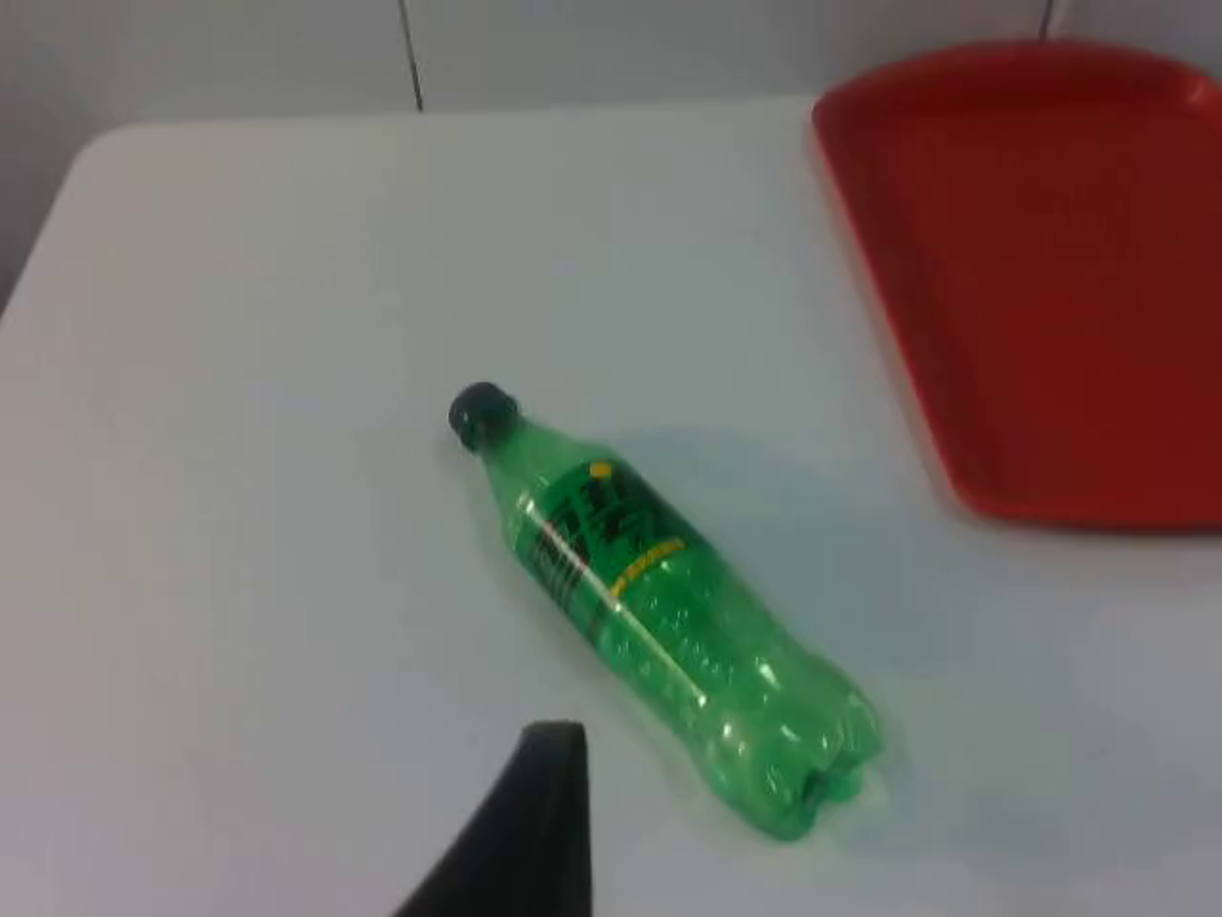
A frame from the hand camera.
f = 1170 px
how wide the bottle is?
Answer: 6.0 centimetres.
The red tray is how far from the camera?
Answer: 67.6 centimetres.
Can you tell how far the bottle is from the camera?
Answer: 40.0 centimetres.
